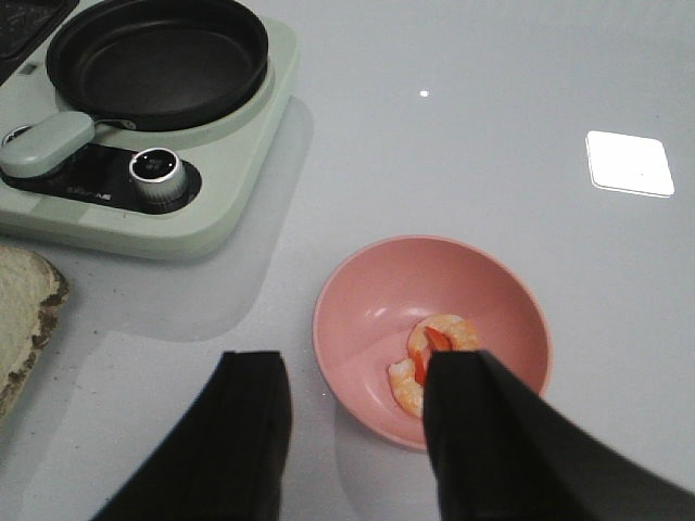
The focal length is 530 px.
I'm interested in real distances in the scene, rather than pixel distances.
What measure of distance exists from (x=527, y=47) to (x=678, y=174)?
205 mm

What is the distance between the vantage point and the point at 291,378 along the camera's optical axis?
34.2 centimetres

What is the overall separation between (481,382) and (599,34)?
1.999ft

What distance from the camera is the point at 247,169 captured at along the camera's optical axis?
1.219ft

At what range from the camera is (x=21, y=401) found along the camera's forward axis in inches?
12.88

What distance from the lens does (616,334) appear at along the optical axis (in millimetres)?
369

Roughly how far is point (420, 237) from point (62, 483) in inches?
9.88

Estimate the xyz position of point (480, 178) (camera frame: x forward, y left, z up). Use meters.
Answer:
(0.453, -0.115, 0.059)

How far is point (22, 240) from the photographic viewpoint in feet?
1.30

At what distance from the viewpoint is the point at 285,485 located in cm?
30.3

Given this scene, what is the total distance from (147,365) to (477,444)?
0.30 m

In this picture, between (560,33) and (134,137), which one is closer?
(134,137)

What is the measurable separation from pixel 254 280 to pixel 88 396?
127 millimetres

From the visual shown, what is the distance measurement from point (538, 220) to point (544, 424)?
0.37m

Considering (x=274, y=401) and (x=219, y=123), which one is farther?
(x=219, y=123)

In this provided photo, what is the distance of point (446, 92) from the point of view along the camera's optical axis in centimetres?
51.9

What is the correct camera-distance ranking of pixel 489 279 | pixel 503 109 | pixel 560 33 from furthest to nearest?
pixel 560 33 → pixel 503 109 → pixel 489 279

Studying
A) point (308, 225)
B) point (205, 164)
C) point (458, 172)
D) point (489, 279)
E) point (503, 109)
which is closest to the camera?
point (489, 279)

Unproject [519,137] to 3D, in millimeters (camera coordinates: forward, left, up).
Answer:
(485, -158, 100)

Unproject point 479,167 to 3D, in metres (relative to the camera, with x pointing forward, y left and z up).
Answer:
(0.460, -0.116, 0.069)

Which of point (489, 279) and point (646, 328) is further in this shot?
point (646, 328)

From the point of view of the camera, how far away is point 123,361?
345mm

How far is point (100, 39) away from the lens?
0.45 metres
